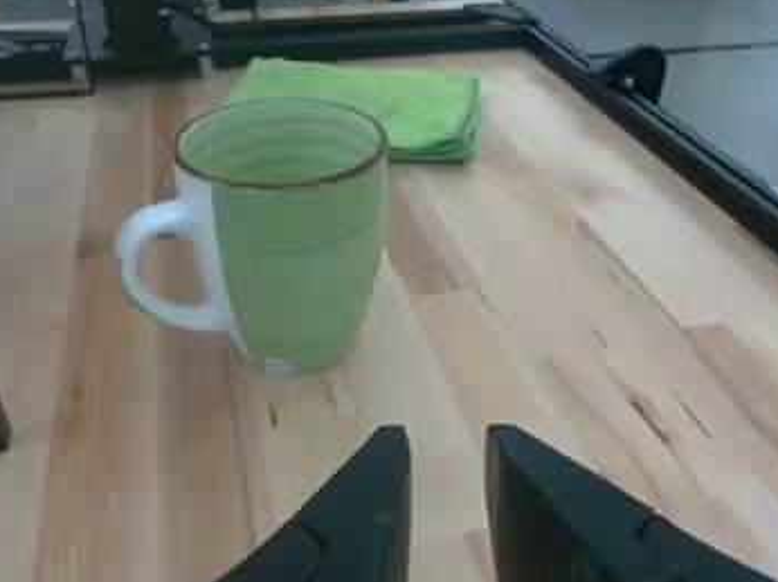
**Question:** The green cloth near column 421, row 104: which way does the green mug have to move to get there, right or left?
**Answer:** Right

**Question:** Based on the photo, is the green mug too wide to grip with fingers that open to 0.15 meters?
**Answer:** No

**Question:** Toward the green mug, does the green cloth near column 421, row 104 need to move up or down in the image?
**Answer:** Down

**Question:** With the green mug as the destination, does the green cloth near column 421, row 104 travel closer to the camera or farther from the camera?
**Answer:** Closer

